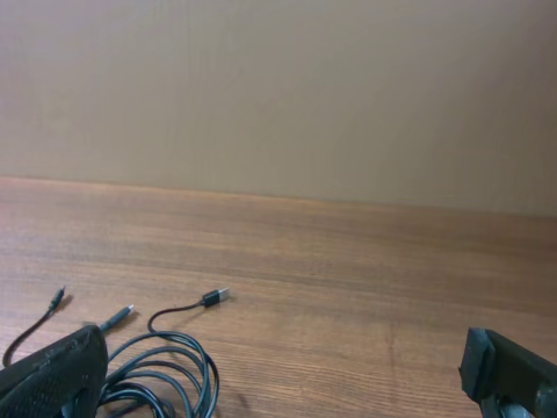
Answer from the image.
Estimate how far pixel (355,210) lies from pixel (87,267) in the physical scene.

It comes to 0.38 metres.

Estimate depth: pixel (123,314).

Depth: 0.36 metres.

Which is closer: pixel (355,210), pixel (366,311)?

That's pixel (366,311).

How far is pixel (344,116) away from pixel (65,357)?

Estimated: 0.54 metres.

